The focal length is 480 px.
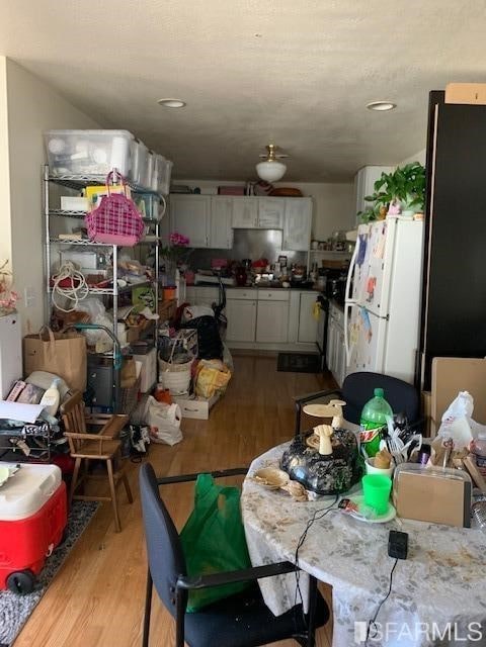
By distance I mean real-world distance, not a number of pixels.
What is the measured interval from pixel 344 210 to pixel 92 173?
444 cm

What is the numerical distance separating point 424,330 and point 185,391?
6.99 ft

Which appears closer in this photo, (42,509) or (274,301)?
(42,509)

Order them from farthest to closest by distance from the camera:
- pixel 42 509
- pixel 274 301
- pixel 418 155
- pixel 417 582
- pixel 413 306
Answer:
pixel 274 301, pixel 418 155, pixel 413 306, pixel 42 509, pixel 417 582

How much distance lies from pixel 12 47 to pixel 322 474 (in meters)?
2.37

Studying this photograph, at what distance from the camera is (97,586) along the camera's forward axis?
6.61ft

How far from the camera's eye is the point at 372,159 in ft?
15.4

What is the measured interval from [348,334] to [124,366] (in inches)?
68.9

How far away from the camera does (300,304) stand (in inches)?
249

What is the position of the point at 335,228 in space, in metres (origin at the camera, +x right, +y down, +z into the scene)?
(1.29, -1.32, 6.74)

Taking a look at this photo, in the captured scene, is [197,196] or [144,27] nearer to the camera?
[144,27]

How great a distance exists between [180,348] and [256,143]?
6.36 ft

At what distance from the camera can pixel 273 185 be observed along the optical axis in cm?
660

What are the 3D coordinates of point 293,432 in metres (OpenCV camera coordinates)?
(0.40, 0.86, 3.82)

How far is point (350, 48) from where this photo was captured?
2174 millimetres

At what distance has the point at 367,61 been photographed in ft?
7.59

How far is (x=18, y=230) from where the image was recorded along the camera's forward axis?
2678 millimetres

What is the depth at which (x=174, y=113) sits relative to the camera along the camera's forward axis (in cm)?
331

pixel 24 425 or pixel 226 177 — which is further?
pixel 226 177

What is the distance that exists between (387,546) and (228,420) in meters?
2.76

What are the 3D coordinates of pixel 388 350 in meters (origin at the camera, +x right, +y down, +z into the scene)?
(0.88, 0.16, 2.93)

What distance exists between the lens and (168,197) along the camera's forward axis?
21.1ft

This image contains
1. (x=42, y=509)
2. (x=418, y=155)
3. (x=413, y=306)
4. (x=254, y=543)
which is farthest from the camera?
(x=418, y=155)
